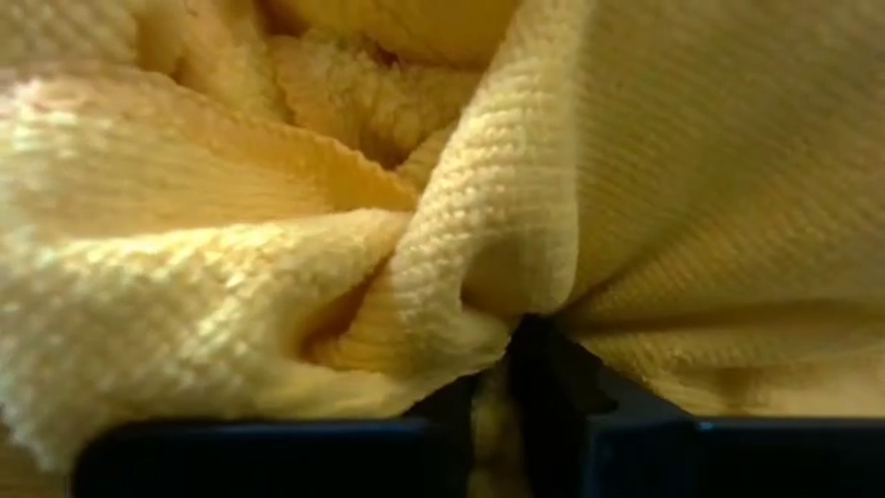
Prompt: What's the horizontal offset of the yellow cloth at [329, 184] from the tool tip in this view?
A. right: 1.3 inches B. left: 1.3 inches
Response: B. left: 1.3 inches

